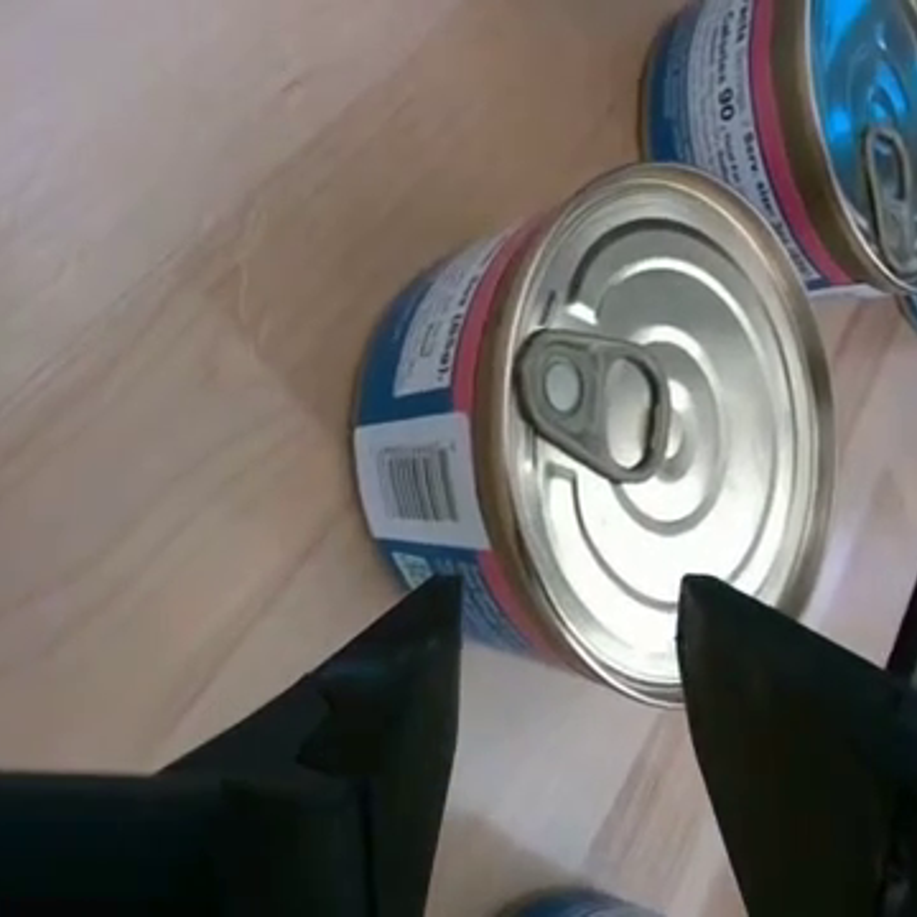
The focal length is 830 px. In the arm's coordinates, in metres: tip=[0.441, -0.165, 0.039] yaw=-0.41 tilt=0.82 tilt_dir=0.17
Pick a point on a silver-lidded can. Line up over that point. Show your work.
Silver-lidded can: at (597, 396)
Spot straight below the gripper: (547, 611)
Gap right in the image ≈ 0.007 m
Gap up in the image ≈ 0.029 m
Image right, in the arm's axes = (cos(yaw), sin(yaw)) = (cos(-0.41), sin(-0.41)) = (0.917, -0.399)
Image up, in the arm's axes = (-sin(yaw), cos(yaw)) = (0.399, 0.917)
Move = gap right * image right + gap up * image up = 0.007 * (0.917, -0.399) + 0.029 * (0.399, 0.917) = (0.018, 0.024) m
Target = tip + move = (0.441, -0.165) + (0.018, 0.024) = (0.459, -0.141) m
Length of the move = sqrt(0.018^2 + 0.024^2) = 0.030 m
Lined up already (within 0.02 m)? 0.030 >= 0.02, so no
